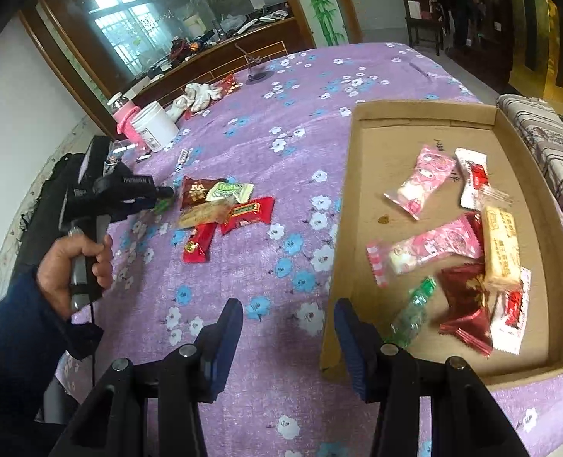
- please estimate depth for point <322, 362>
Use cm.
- 13 centimeters
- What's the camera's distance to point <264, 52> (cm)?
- 97 centimeters
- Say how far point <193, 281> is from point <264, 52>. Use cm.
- 120 centimeters
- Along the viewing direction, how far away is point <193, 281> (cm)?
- 25 centimeters
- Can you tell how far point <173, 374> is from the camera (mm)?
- 60 millimeters
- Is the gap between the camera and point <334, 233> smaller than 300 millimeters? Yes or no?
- yes
